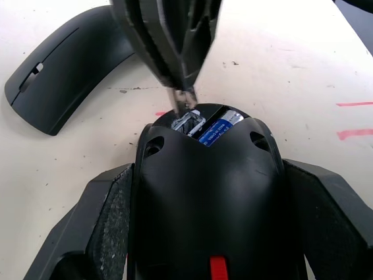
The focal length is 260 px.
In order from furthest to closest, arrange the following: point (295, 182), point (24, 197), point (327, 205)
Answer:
1. point (24, 197)
2. point (295, 182)
3. point (327, 205)

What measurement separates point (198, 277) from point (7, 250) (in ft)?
0.273

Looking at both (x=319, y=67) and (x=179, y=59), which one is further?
(x=319, y=67)

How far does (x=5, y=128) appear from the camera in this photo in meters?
0.141

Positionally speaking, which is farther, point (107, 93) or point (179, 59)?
point (107, 93)

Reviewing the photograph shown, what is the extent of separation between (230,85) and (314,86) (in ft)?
0.167

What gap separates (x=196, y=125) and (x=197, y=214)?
4.0 centimetres

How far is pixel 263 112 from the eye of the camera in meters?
0.144

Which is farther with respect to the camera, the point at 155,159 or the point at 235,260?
the point at 155,159

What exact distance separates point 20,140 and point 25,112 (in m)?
0.015

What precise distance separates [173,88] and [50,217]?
75 millimetres

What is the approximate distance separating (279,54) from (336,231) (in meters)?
0.144

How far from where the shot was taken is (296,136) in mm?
135

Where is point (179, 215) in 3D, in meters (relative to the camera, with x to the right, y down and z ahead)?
(-0.002, 0.023, 0.078)

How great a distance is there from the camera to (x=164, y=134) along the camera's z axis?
9.8cm

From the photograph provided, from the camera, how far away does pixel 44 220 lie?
10.8cm

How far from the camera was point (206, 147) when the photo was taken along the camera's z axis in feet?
0.300

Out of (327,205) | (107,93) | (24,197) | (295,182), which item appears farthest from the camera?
(107,93)

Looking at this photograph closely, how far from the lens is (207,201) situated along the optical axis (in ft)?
0.262

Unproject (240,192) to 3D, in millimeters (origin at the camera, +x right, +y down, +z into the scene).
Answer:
(17, 17, 82)

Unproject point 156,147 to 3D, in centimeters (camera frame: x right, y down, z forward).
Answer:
(-1.1, 0.3, 9.9)

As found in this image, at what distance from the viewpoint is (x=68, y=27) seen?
0.147 meters

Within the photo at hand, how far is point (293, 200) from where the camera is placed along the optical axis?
3.39 inches
